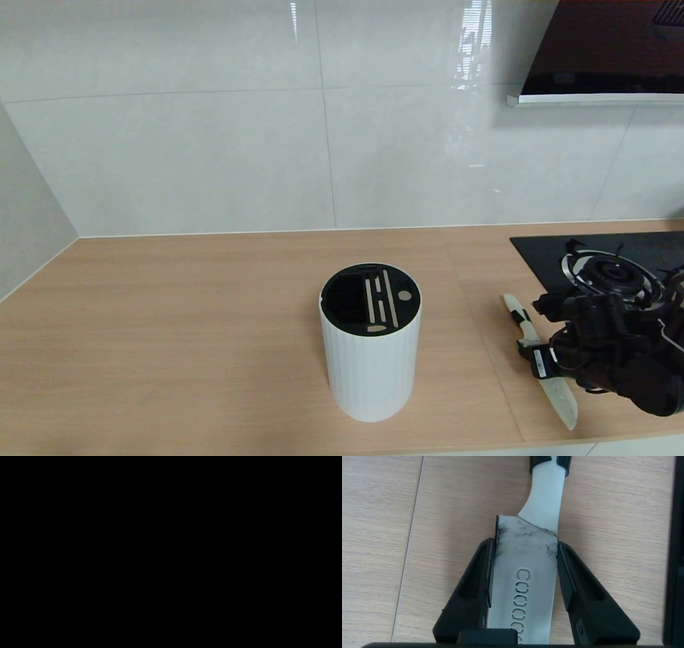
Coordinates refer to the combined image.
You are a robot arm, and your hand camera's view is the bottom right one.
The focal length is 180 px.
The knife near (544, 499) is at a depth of 12 cm.
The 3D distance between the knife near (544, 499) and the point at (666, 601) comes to 13 cm.
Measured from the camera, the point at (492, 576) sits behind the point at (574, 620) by 2 cm.
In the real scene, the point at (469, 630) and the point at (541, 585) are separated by 7 cm, point to point.
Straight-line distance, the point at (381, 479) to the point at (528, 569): 14 cm.
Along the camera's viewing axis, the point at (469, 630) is 6 cm out.
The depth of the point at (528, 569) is 12 cm.
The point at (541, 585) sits 12 cm from the camera.
